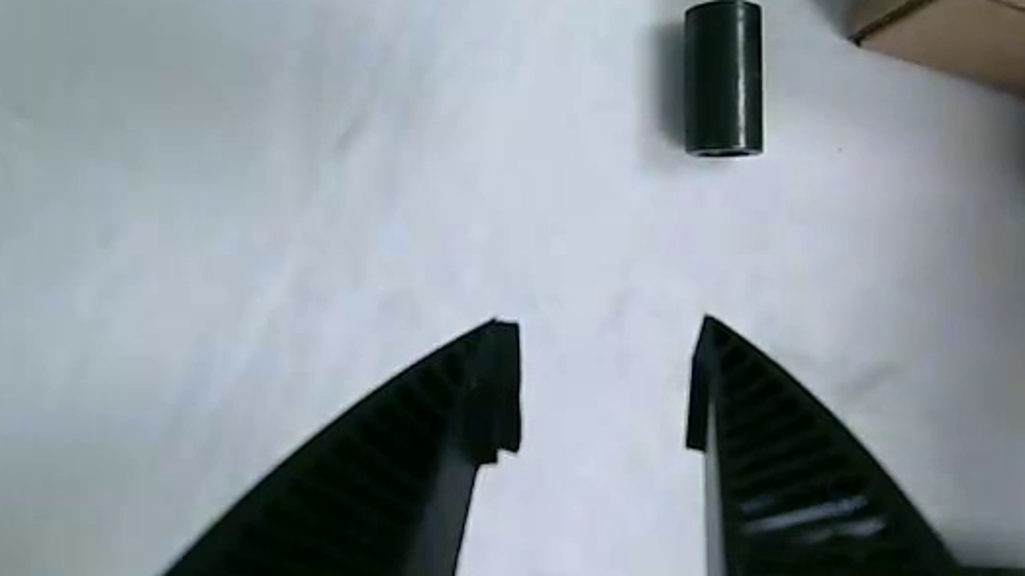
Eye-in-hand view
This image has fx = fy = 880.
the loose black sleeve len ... 3.7cm
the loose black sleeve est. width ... 1.8cm
